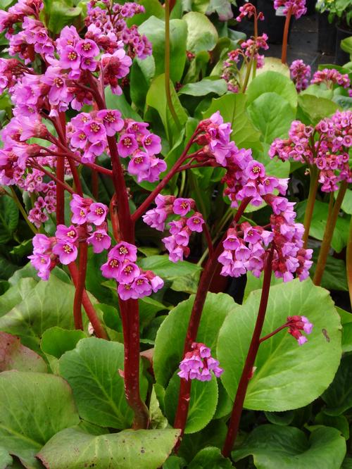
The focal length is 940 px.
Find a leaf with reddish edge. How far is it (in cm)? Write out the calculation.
Pixel: (108, 449)
Opposite edges: (36, 455), (174, 444)
Size in the image = sqrt((174 - 36)^2 + (455 - 444)^2) = 138 px
Real size: about 11.6 cm
Depth = focal length * real size / size in the image = 940 * 11.6 / 138 = 79.0 cm
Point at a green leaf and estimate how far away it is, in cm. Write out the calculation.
Pixel: (281, 348)
Opposite edges: (245, 406), (322, 289)
Size in the image = sqrt((322 - 245)^2 + (406 - 289)^2) = 140 px
Real size: about 13.8 cm
Depth = focal length * real size / size in the image = 940 * 13.8 / 140 = 92.7 cm
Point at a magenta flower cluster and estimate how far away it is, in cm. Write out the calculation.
Pixel: (236, 164)
Opposite edges: (200, 122), (263, 201)
Size in the image = sqrt((263 - 200)^2 + (201 - 122)^2) = 101 px
Real size: about 7.6 cm
Depth = focal length * real size / size in the image = 940 * 7.6 / 101 = 70.7 cm
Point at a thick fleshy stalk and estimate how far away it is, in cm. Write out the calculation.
Pixel: (127, 304)
Opposite edges: (93, 82), (139, 428)
Size in the image = sqrt((139 - 93)^2 + (428 - 82)^2) = 349 px
Real size: about 28.9 cm
Depth = focal length * real size / size in the image = 940 * 28.9 / 349 = 77.8 cm
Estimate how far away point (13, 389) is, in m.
0.827
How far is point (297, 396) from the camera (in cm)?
90.1
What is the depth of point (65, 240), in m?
0.675
